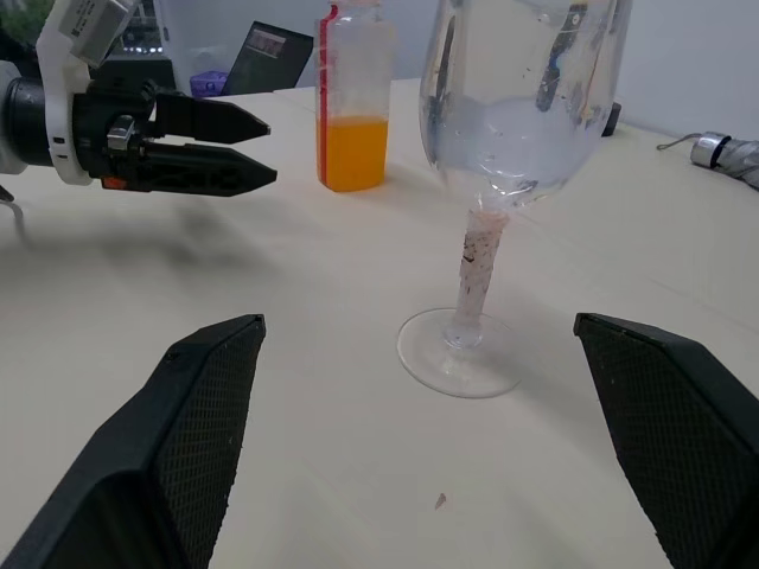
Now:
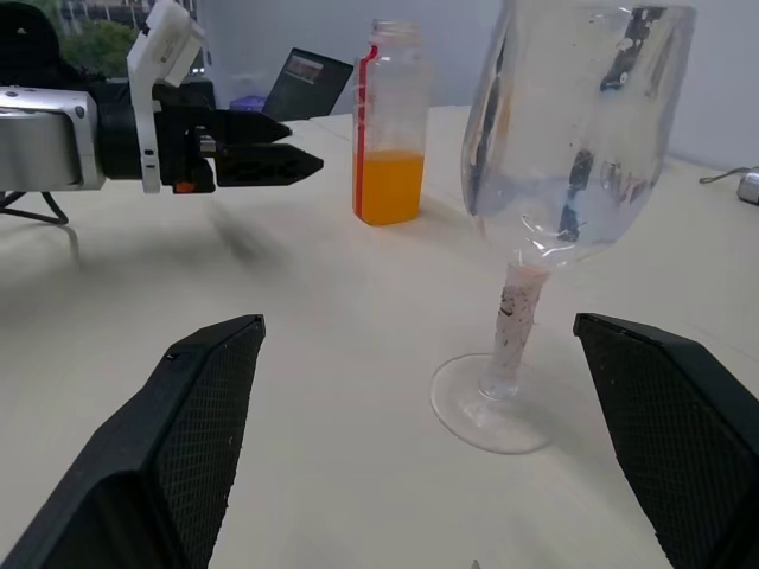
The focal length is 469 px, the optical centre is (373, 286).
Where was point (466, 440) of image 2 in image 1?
[432, 387]
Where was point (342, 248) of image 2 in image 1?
[307, 214]
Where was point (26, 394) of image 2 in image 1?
out of view
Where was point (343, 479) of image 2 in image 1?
[312, 427]
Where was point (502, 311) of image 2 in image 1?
[464, 258]
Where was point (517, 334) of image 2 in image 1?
[479, 281]
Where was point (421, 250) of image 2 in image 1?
[387, 215]
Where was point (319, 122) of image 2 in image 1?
[283, 94]
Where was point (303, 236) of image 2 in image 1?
[267, 204]
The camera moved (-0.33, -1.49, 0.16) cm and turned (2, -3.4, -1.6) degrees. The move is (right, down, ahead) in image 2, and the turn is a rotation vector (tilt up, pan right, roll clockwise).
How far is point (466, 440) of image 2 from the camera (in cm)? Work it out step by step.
Same point in image 1: (432, 387)
Lens distortion: small
Corrected for the turn = (432, 387) rotated by (-2, 3.4, 1.6) degrees = (458, 407)
Parallax in y = 407 - 440 = -33 px
Pixels from centre = 407 - 286 = 121 px
Depth = (focal length * move down - pixels from centre * move ahead) / parallax = (469 * (-1.49) - 121 * 0.16) / (-33) = (-698.81 - 19.36) / (-33) = -718.17 / (-33) = 21.8 cm
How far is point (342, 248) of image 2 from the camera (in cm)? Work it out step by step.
Same point in image 1: (307, 214)
Lens distortion: small
Corrected for the turn = (307, 214) rotated by (-2, 3.4, 1.6) degrees = (337, 230)
Parallax in y = 230 - 248 = -18 px
Pixels from centre = 230 - 286 = -56 px
Depth = (focal length * move down - pixels from centre * move ahead) / parallax = (469 * (-1.49) - (-56) * 0.16) / (-18) = (-698.81 - (-8.96)) / (-18) = -689.85 / (-18) = 38.3 cm
